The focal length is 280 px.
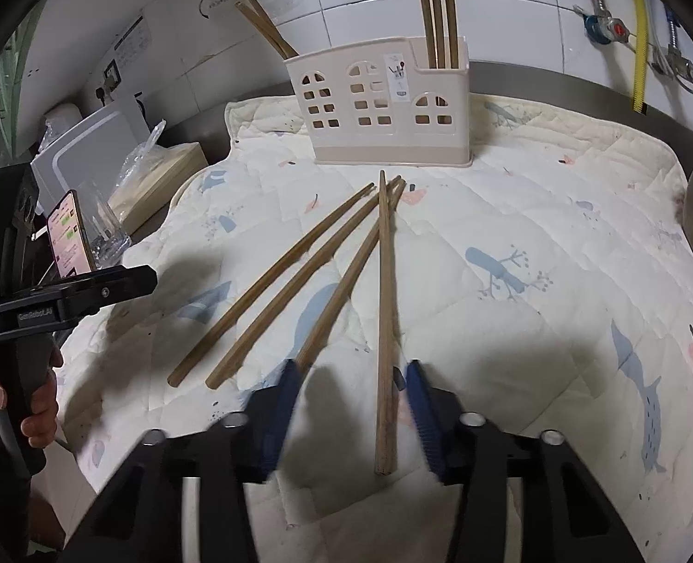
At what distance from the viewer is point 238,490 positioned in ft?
0.159

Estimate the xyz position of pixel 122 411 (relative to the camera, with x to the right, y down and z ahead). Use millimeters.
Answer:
(-152, 85, 131)

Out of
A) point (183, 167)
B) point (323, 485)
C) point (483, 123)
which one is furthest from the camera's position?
point (183, 167)

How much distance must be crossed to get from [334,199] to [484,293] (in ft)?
0.514

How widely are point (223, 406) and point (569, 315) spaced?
18.9cm

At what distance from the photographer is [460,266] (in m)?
0.159

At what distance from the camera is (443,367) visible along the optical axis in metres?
0.119

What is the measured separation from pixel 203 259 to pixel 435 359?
20.5 centimetres

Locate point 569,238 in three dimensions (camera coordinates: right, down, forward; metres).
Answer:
(0.159, -0.033, 0.156)

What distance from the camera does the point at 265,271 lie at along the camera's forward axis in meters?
0.195

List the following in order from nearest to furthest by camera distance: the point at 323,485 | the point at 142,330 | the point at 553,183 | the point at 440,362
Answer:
1. the point at 323,485
2. the point at 440,362
3. the point at 142,330
4. the point at 553,183

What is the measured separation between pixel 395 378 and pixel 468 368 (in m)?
0.033

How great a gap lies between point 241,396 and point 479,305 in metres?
0.131

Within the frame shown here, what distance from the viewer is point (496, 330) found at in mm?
125

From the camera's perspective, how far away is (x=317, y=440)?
10.7cm

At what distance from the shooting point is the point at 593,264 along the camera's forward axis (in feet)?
0.442

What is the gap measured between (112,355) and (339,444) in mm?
201

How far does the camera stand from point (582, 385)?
9.1 centimetres

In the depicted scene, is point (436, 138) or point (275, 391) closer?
point (275, 391)

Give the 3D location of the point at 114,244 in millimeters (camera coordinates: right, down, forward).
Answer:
(-340, -60, 311)

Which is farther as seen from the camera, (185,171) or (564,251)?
(185,171)

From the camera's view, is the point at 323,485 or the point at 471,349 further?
the point at 471,349

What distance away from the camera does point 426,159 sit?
0.849 ft
